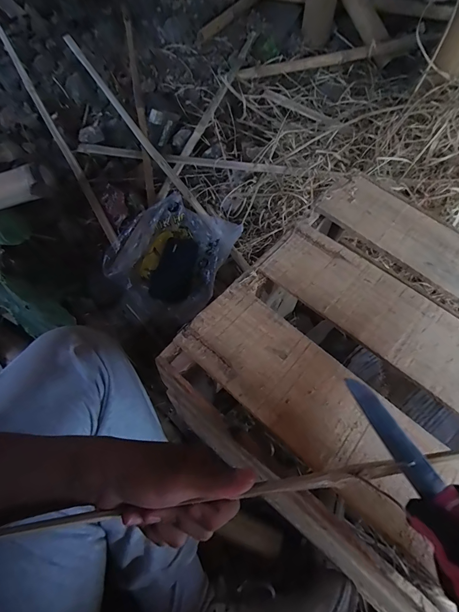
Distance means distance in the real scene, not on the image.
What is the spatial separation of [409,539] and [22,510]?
336 millimetres

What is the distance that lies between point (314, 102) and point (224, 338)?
96.2 cm

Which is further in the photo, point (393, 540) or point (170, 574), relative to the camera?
point (170, 574)

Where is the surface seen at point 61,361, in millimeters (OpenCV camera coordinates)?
(-224, 74, 435)

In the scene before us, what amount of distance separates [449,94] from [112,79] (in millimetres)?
938

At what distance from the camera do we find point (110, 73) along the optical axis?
1001 millimetres

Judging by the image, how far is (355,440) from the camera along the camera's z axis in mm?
277

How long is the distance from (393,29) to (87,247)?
47.44 inches

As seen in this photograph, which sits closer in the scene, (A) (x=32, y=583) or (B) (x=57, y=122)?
(A) (x=32, y=583)

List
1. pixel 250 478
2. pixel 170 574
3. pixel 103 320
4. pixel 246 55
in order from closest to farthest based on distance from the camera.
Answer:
1. pixel 250 478
2. pixel 170 574
3. pixel 103 320
4. pixel 246 55

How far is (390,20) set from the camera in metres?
1.047

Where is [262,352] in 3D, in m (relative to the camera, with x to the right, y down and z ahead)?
(0.031, 0.044, 0.308)

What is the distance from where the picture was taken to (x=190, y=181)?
0.876 m

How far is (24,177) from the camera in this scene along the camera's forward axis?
522 millimetres

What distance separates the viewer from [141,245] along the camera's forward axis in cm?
75.2

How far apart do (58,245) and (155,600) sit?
2.395 ft

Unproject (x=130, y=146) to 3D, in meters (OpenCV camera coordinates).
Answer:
(-0.276, -0.446, 0.912)

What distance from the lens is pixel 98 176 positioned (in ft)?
2.859

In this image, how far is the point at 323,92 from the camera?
0.991 m

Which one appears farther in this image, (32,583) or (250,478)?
(32,583)

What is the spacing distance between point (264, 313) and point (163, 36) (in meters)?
1.155

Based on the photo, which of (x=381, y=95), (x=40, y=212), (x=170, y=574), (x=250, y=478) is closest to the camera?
(x=250, y=478)

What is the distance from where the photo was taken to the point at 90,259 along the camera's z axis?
0.790 meters
